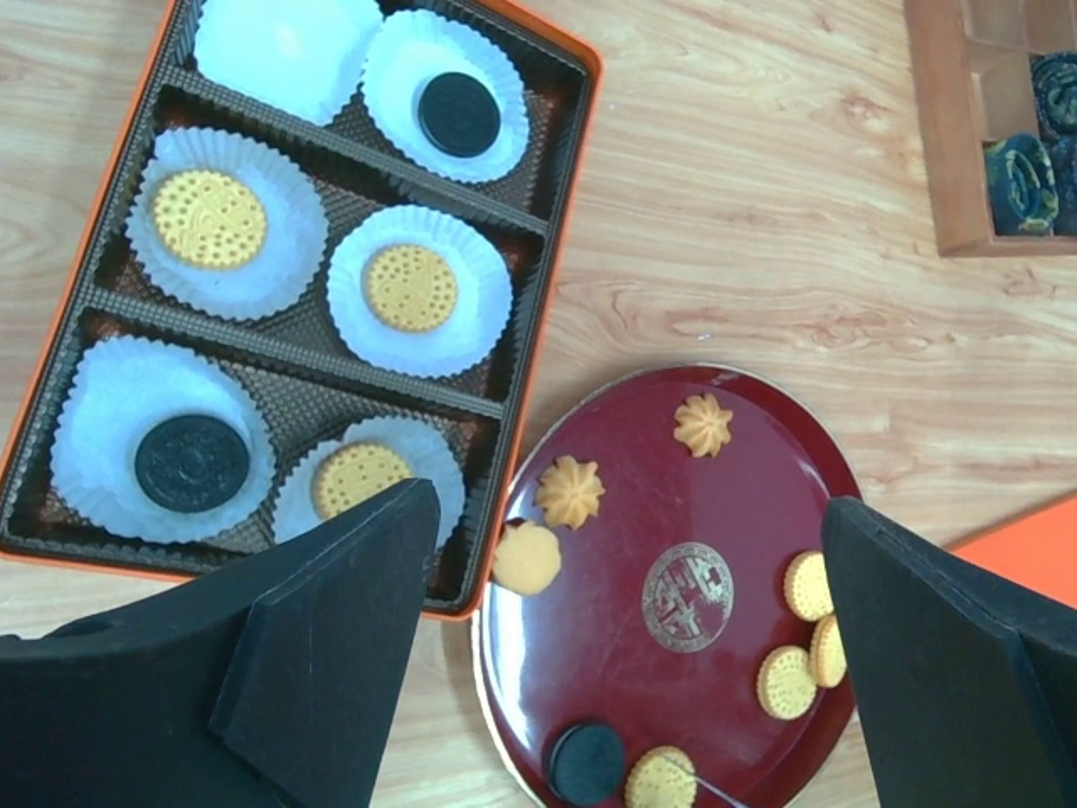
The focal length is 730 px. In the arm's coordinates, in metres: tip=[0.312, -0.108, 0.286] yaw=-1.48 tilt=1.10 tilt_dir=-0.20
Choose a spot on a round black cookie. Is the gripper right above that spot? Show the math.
Round black cookie: pixel (192, 455)
Going straight down, the gripper lands at: (382, 508)
Error right in the image ≈ -0.090 m
Error up in the image ≈ 0.022 m
Image right, in the arm's axes = (cos(yaw), sin(yaw)) = (cos(-1.48), sin(-1.48)) = (0.091, -0.996)
Image up, in the arm's axes = (-sin(yaw), cos(yaw)) = (0.996, 0.091)
Move = error right · image right + error up · image up = -0.090 · (0.091, -0.996) + 0.022 · (0.996, 0.091) = (0.014, 0.092) m
Target = tip + move = (0.312, -0.108) + (0.014, 0.092) = (0.326, -0.016) m
Length of the move = √(0.014² + 0.092²) = 0.093 m
Lined up (within 0.02 m)? 0.093 ≥ 0.02, so no
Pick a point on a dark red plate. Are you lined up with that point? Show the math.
Dark red plate: pixel (633, 648)
Going straight down, the gripper lands at: (382, 508)
Error right in the image ≈ 0.155 m
Error up in the image ≈ -0.082 m
Image right, in the arm's axes = (cos(yaw), sin(yaw)) = (cos(-1.48), sin(-1.48)) = (0.091, -0.996)
Image up, in the arm's axes = (-sin(yaw), cos(yaw)) = (0.996, 0.091)
Move = error right · image right + error up · image up = 0.155 · (0.091, -0.996) + (-0.082) · (0.996, 0.091) = (-0.068, -0.162) m
Target = tip + move = (0.312, -0.108) + (-0.068, -0.162) = (0.244, -0.270) m
Length of the move = √((-0.068)² + (-0.162)²) = 0.176 m
Lined up (within 0.02 m)? 0.176 ≥ 0.02, so no
